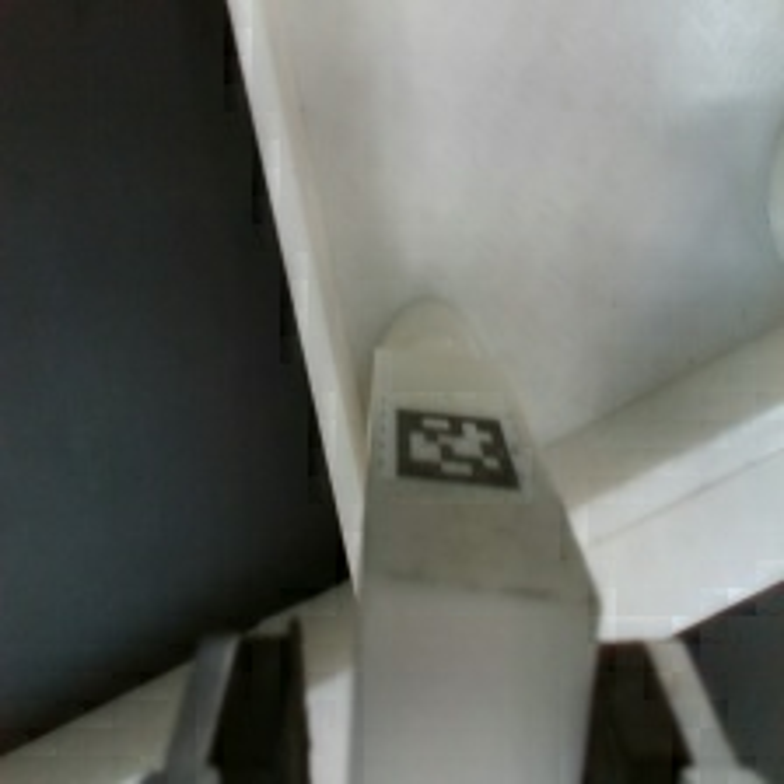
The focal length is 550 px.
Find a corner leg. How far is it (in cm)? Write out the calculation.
Position in the image: (456, 526)
Endpoints: (366, 545), (580, 550)
Span in the image = sqrt((580 - 366)^2 + (550 - 545)^2) = 214 px
Real span ≈ 3.0 cm
Distance = focal length * real span / span in the image = 550 * 3.0 / 214 = 7.7 cm
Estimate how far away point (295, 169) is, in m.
0.125
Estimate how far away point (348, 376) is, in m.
0.148
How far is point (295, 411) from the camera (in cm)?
16.3
